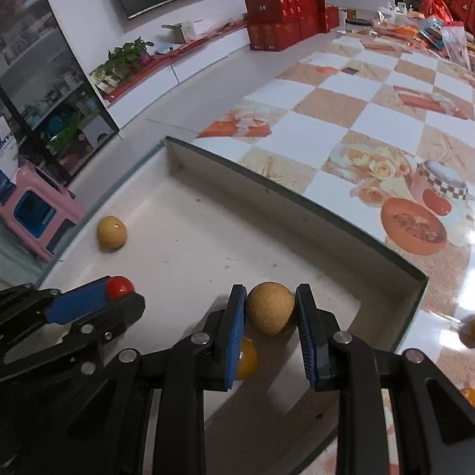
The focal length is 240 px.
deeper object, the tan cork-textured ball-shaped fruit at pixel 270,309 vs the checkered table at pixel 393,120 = the checkered table
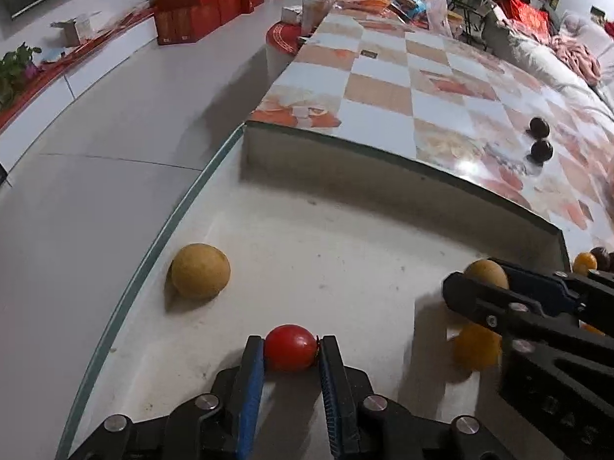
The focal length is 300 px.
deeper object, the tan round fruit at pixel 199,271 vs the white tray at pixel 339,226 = the white tray
